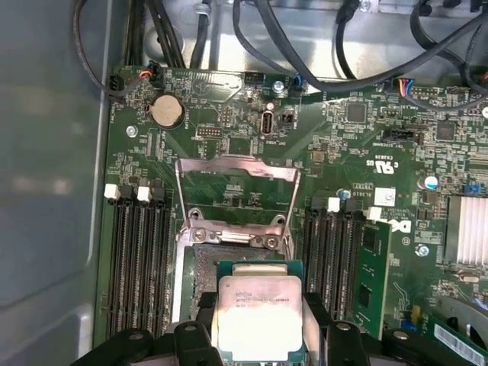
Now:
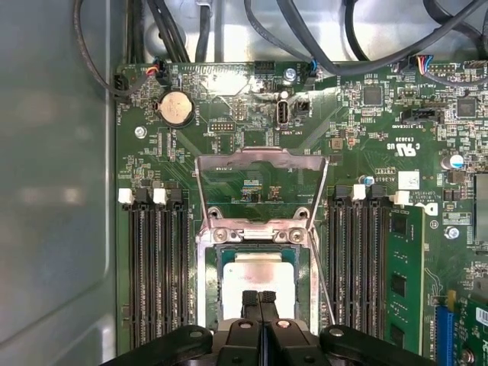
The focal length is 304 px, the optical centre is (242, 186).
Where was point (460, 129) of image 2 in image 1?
[438, 151]
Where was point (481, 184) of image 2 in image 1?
[454, 206]
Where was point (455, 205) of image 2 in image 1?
[428, 224]
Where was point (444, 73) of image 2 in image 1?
[426, 96]
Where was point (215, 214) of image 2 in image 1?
[196, 215]
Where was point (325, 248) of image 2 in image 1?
[300, 255]
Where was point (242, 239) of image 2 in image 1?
[220, 240]
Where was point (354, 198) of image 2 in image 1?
[328, 210]
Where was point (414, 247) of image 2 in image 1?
[380, 261]
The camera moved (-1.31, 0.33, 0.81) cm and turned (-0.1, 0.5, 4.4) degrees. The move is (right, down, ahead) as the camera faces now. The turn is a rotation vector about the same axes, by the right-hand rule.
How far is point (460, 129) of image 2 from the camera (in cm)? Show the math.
Match in image 1: (438, 151)
Lens distortion: small
With the camera's turn undone = (438, 151) rotated by (0.1, -0.5, -4.4) degrees = (431, 136)
Parallax in x = 431 - 460 = -29 px
Pixels from centre = 431 - 242 = 189 px
Depth = (focal length · move right - pixels from centre · move ahead) / parallax = (304 · (-1.31) - 189 · 0.81) / (-29) = (-398.24 - 153.09) / (-29) = -551.33 / (-29) = 19.0 cm
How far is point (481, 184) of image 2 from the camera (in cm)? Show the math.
Match in image 1: (454, 206)
Lens distortion: small
With the camera's turn undone = (454, 206) rotated by (0.1, -0.5, -4.4) degrees = (451, 189)
Parallax in x = 451 - 481 = -30 px
Pixels from centre = 451 - 242 = 209 px
Depth = (focal length · move right - pixels from centre · move ahead) / parallax = (304 · (-1.31) - 209 · 0.81) / (-30) = (-398.24 - 169.29) / (-30) = -567.53 / (-30) = 18.9 cm
